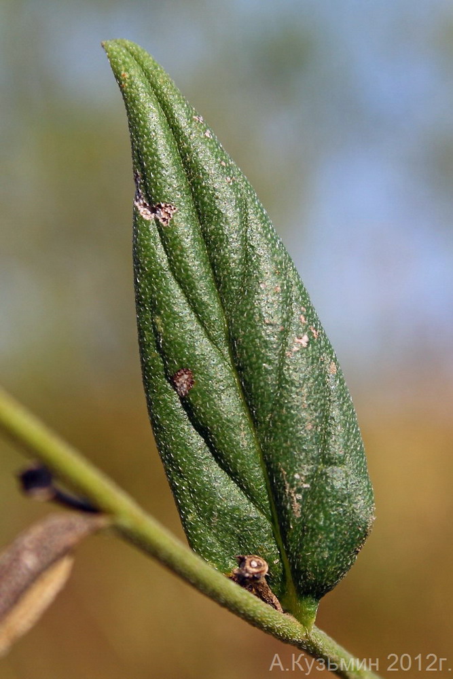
Input: What would the green leaf measure tip to tip? Give it in mm.
Output: 35mm
Input: The green leaf located at (234, 358) is how far from the small brown scale on stem located at (255, 578)? Give it in mm.
Output: 13mm
Input: Guess how far the green leaf is from the lens. Give it in mm.
Output: 52mm
